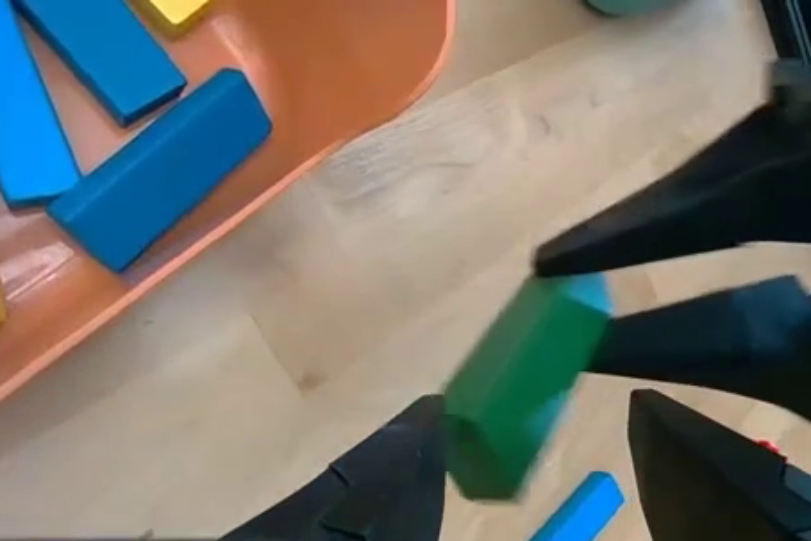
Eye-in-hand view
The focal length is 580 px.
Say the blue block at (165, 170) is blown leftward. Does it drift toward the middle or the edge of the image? the edge
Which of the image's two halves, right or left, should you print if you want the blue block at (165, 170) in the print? left
